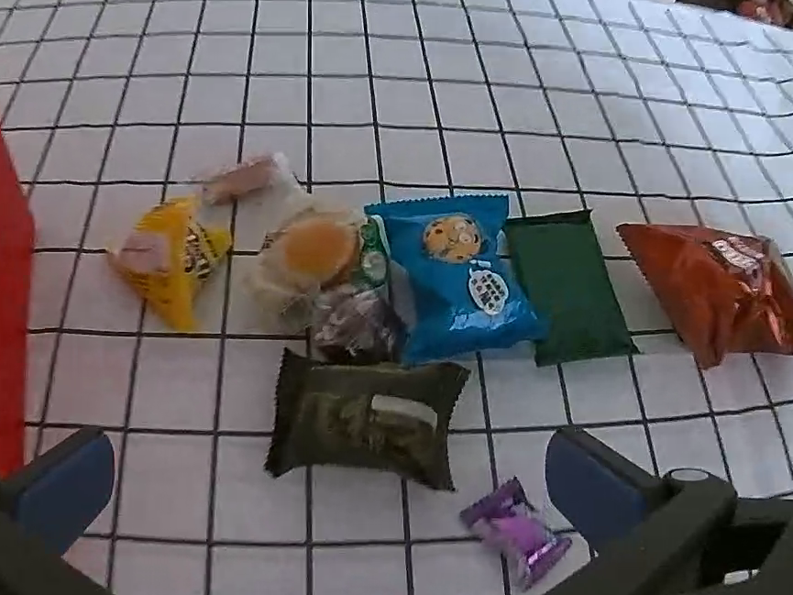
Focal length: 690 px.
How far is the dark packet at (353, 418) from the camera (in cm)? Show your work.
Real span ~ 6.5 cm
Endpoints: (276, 413), (447, 426)
Span in pixels = sqrt((447 - 276)**2 + (426 - 413)**2) = 171 px
Depth = focal length * real span / span in pixels = 690 * 6.5 / 171 = 26.2 cm
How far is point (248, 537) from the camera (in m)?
0.245
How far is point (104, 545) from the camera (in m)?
0.238
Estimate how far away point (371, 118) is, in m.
0.392
